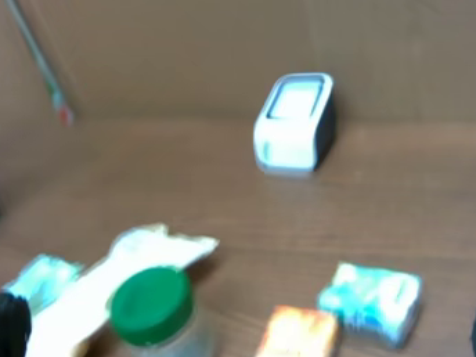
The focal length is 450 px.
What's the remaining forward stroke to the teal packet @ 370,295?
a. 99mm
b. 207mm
b
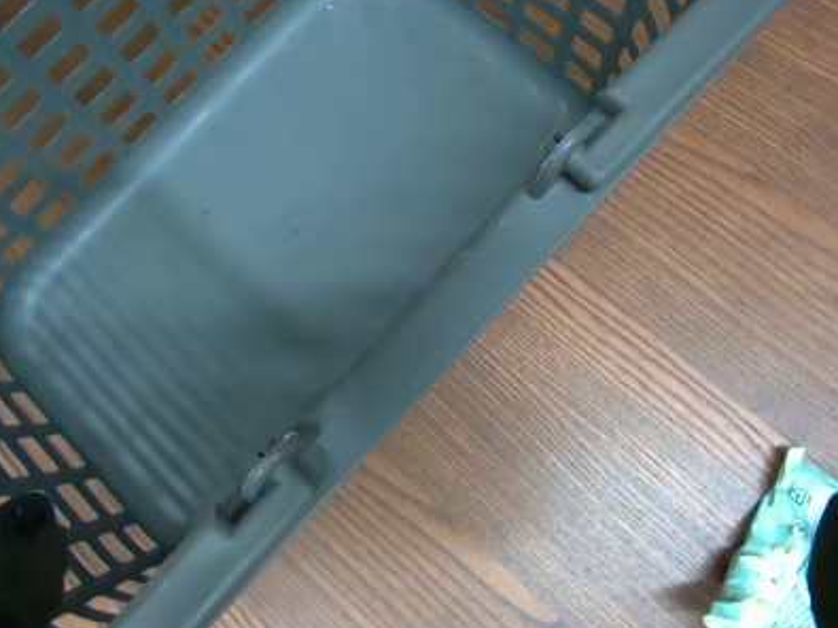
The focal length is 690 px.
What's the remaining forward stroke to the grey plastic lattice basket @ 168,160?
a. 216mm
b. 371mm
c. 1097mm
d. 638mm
b
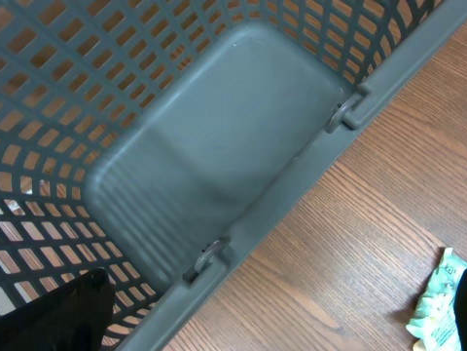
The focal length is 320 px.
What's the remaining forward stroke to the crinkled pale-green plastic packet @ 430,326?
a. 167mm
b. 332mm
a
